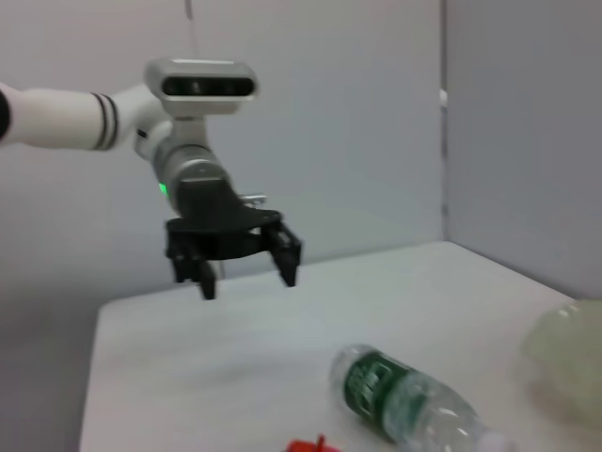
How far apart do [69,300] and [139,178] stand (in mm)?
214

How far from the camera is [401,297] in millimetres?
799

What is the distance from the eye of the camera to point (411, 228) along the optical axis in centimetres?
101.3

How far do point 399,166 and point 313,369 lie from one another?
0.46 meters

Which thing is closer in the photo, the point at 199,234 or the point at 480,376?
the point at 199,234

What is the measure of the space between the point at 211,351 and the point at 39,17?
49.3 centimetres

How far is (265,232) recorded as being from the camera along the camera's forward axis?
0.50 m

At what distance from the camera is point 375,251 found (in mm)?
1005

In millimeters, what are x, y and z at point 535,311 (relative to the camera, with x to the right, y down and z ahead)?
(287, 105, 722)

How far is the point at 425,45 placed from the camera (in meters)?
0.93

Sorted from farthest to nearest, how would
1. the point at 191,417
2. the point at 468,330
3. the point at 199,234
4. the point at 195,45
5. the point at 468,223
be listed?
the point at 468,223
the point at 195,45
the point at 468,330
the point at 191,417
the point at 199,234

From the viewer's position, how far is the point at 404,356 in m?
0.64

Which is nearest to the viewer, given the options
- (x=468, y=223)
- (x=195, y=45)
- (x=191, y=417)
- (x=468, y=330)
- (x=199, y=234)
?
(x=199, y=234)

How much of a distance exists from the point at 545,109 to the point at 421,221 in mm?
322

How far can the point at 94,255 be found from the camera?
862mm

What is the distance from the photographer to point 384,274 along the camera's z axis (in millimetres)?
893

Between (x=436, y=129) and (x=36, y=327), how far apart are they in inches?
28.02

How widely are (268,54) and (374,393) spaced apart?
560 mm

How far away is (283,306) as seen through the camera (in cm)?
80.1

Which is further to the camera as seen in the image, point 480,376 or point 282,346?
point 282,346

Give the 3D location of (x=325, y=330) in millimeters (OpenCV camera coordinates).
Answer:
(23, 130, 715)

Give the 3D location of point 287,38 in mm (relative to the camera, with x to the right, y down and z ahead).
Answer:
(-30, -284, 859)

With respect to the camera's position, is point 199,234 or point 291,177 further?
point 291,177
